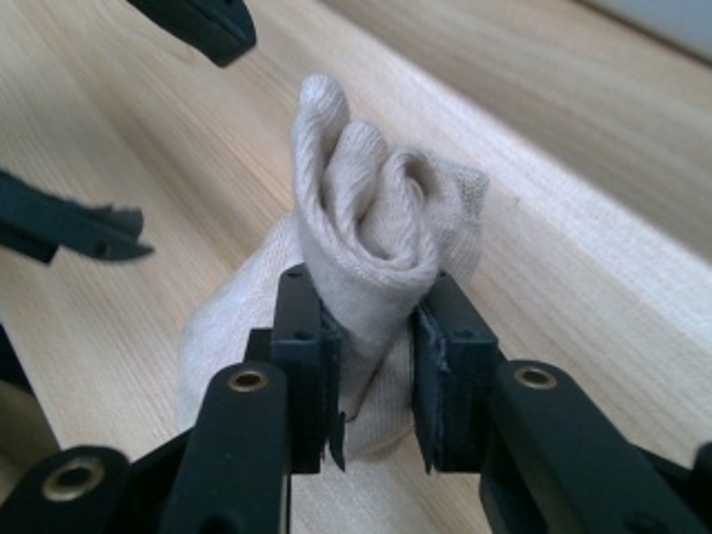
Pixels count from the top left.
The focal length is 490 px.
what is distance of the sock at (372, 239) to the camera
approximately 81 millimetres

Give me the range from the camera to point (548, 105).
approximately 148 millimetres

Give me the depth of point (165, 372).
approximately 153 millimetres

